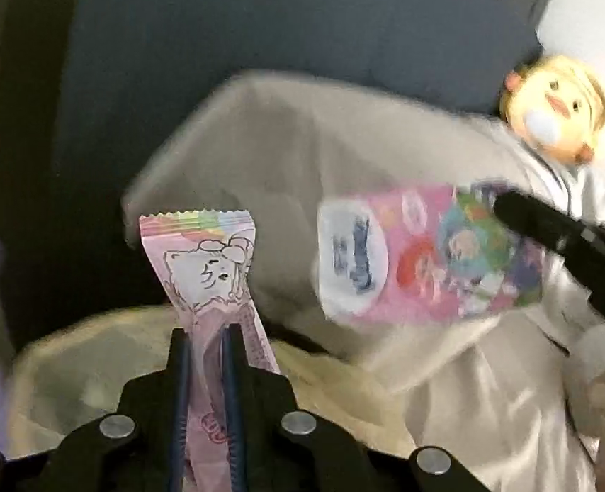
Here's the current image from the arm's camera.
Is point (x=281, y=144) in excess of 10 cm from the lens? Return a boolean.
True
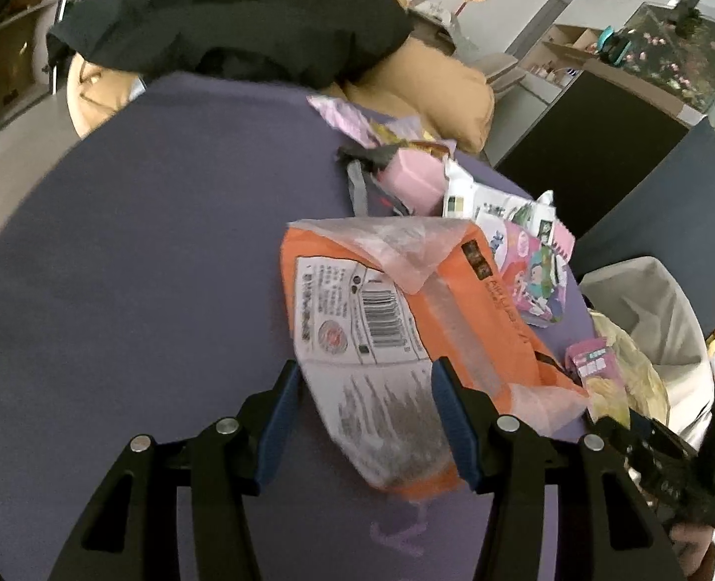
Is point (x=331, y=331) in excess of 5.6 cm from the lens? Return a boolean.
True
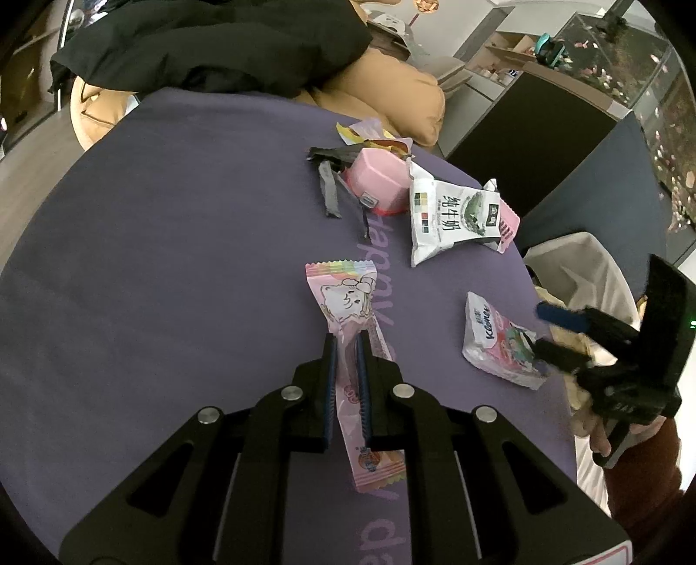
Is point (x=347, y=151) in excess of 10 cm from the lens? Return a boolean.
True
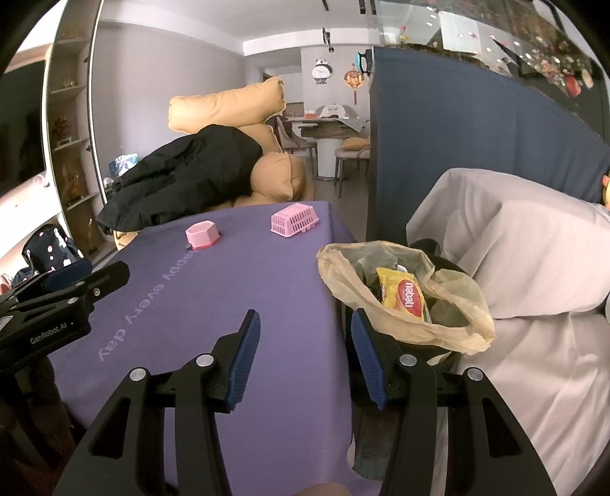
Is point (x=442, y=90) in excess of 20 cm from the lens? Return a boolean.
True
